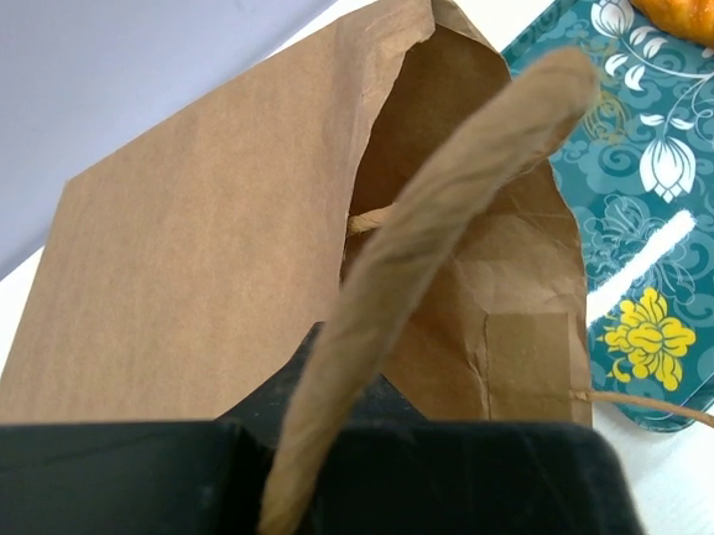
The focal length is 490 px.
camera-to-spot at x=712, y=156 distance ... 329 millimeters
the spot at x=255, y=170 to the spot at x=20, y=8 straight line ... 279 millimeters
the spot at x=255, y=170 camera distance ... 184 millimeters
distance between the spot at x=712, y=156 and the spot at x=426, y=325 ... 243 millimeters
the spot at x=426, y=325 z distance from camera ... 257 millimeters
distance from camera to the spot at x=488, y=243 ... 246 millimeters
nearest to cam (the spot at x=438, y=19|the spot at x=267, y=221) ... The spot at x=438, y=19
